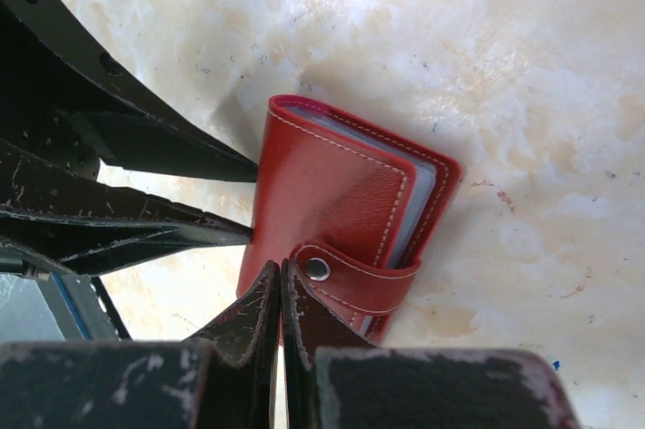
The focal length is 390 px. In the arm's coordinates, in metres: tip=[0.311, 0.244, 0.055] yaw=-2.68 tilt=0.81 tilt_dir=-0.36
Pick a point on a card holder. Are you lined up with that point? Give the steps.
Card holder: pixel (357, 188)
Where the gripper would land, going straight down: (334, 237)
Offset right in the image: about 0.024 m
Offset up in the image: about 0.033 m
Image right, in the arm's axes = (cos(yaw), sin(yaw)) = (cos(-2.68), sin(-2.68)) = (-0.895, -0.445)
Image up, in the arm's axes = (-sin(yaw), cos(yaw)) = (0.445, -0.895)
Move = offset right * image right + offset up * image up = 0.024 * (-0.895, -0.445) + 0.033 * (0.445, -0.895) = (-0.007, -0.040) m
Target = tip + move = (0.311, 0.244) + (-0.007, -0.040) = (0.304, 0.204) m
Distance to move = sqrt((-0.007)^2 + (-0.040)^2) = 0.041 m
Lined up (within 0.02 m)? 0.041 >= 0.02, so no
